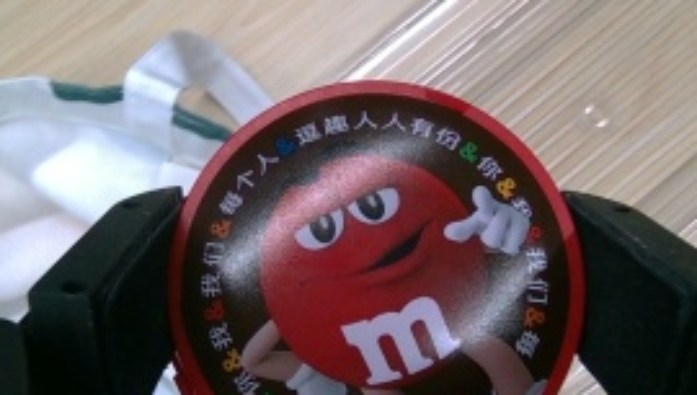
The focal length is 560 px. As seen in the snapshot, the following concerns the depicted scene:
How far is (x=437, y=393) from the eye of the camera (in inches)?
2.94

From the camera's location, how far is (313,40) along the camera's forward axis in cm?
32.5

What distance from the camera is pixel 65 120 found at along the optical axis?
0.861ft

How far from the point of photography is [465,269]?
0.255ft

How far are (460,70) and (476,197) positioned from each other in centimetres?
25.0

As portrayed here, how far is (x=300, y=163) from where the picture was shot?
0.267ft

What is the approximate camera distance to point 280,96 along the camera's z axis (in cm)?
32.0

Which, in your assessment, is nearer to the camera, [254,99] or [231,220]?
[231,220]

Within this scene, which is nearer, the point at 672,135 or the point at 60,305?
the point at 60,305

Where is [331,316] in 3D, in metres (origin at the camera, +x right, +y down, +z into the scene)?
(-0.002, 0.016, 0.076)

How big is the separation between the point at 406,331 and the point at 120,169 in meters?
0.231

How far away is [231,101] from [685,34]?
0.252 metres

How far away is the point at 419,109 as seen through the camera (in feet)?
0.269

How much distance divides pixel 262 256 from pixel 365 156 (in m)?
0.020

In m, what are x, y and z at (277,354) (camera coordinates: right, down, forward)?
(-0.010, 0.022, 0.075)

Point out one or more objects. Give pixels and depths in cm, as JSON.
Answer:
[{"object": "round red candy tin", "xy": [375, 287], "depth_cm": 7.6}]

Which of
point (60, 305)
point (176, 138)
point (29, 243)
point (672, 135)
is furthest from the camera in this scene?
point (672, 135)

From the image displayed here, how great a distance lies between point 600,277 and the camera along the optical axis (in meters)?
0.081
